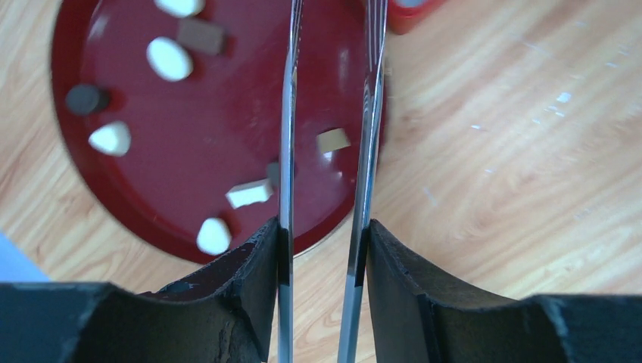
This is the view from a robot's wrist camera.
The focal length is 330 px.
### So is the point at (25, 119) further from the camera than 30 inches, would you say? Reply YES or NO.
NO.

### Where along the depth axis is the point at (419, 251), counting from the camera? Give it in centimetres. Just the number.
30.9

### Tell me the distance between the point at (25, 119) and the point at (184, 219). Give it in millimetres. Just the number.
192

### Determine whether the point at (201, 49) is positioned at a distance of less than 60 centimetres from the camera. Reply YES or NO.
YES.

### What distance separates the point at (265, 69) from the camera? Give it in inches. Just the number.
11.2

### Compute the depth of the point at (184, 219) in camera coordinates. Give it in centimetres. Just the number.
33.0

